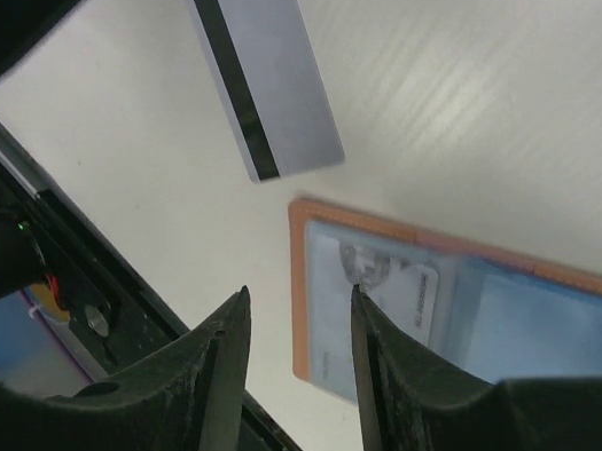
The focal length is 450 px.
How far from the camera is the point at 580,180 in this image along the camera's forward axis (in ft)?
0.427

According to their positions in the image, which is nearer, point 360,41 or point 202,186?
point 360,41

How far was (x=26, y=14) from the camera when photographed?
5.05 inches

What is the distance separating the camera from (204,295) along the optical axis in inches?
10.70

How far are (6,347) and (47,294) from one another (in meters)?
0.248

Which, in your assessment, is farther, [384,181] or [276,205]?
[276,205]

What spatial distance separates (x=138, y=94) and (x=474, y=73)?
170mm

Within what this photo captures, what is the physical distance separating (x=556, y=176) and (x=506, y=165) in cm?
1.5

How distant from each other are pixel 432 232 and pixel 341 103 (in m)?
0.059

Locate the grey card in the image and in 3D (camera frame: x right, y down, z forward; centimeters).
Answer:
(264, 79), at (-1.5, -5.9, 18.5)

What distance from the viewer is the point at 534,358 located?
0.151 meters

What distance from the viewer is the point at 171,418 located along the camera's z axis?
0.068 m

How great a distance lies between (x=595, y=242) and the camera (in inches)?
5.27

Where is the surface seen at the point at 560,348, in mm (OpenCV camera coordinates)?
(87, 41, 145)

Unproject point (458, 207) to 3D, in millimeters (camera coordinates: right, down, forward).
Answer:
(55, -6, 157)

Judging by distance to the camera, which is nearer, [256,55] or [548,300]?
[548,300]

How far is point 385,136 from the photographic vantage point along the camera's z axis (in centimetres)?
16.3

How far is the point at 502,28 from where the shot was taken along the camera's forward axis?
0.128 metres
